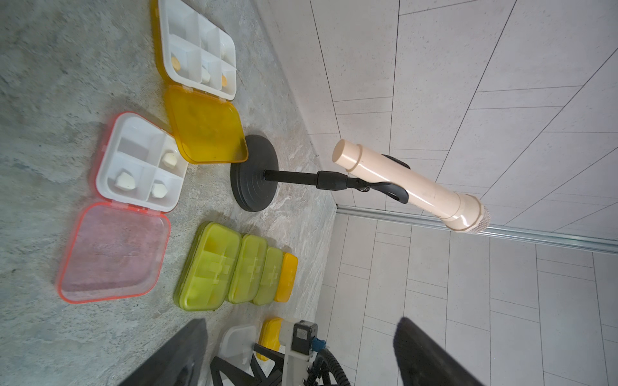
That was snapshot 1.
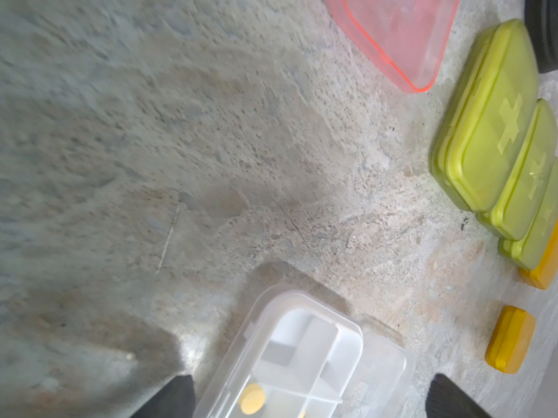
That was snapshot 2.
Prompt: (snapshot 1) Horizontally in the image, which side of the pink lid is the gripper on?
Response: right

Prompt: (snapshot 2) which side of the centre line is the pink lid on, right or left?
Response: right

